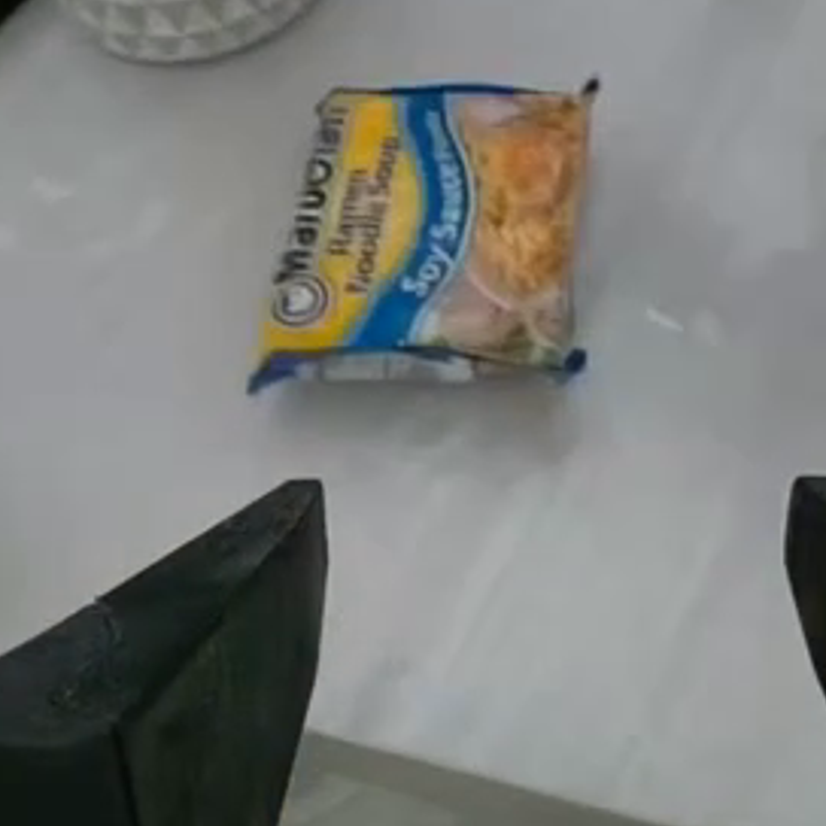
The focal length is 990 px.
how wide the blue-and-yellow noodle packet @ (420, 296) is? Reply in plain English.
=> A gripper closing on the blue-and-yellow noodle packet @ (420, 296) needs an opening of about 9.8 cm.
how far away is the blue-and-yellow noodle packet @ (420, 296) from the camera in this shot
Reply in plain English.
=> The blue-and-yellow noodle packet @ (420, 296) is at a depth of 32.3 cm.
